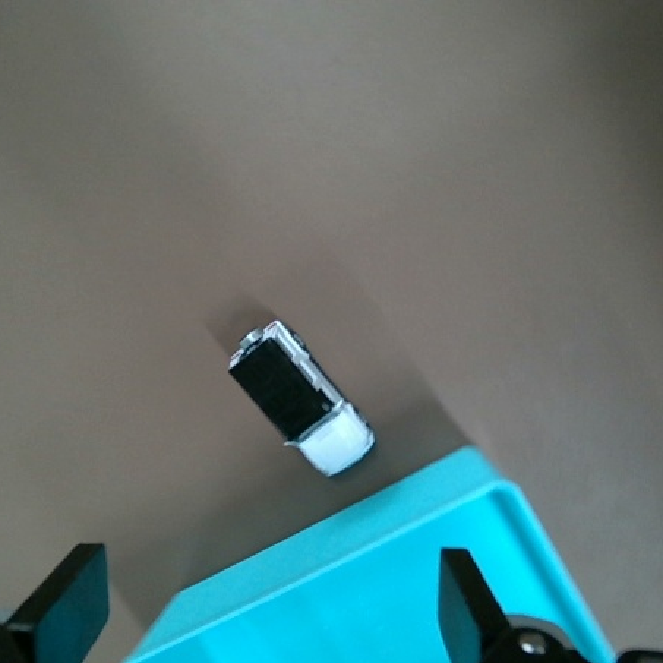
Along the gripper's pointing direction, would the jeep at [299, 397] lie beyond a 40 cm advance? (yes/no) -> No.
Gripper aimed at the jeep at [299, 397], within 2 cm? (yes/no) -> Yes.
